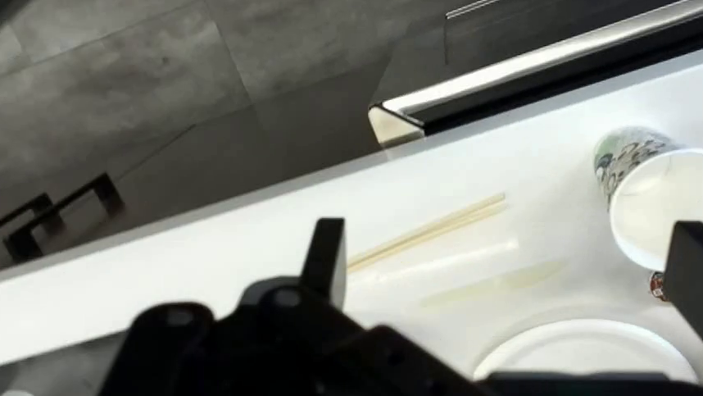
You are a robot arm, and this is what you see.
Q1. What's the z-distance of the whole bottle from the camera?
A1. Not in the image

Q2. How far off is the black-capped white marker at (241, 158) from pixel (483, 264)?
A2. Not found

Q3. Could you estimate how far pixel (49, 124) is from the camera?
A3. 148.1 cm

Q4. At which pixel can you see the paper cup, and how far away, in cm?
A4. (632, 168), 37.7 cm

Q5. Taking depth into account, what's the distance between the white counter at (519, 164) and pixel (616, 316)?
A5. 17.4 cm

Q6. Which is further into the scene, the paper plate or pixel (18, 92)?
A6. Pixel (18, 92)

